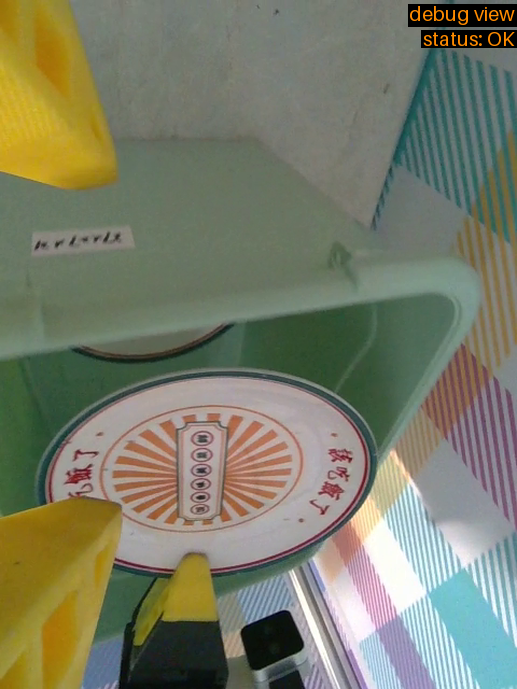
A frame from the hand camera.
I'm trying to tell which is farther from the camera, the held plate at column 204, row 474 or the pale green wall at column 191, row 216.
The held plate.
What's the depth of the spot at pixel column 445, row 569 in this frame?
About 16.2 inches.
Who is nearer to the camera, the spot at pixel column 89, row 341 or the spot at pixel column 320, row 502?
The spot at pixel column 89, row 341.
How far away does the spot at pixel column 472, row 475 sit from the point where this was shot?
About 14.0 inches.
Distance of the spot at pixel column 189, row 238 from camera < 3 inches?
No.
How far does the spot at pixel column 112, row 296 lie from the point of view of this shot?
About 5.3 inches.
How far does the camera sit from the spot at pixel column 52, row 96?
About 2.5 inches.
